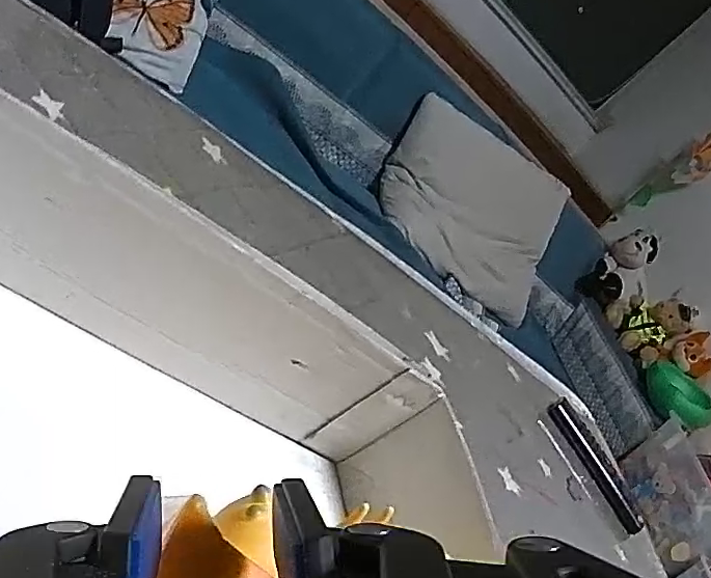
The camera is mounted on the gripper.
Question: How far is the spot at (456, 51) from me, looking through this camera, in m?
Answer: About 2.432 m.

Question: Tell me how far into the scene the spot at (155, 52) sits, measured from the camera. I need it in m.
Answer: About 1.437 m.

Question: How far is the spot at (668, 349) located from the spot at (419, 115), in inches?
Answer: About 45.4 in.

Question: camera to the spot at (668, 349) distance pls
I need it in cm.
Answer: About 243.6 cm.

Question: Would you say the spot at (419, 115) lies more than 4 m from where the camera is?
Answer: No.

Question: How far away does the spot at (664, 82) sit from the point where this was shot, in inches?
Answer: About 117.7 in.

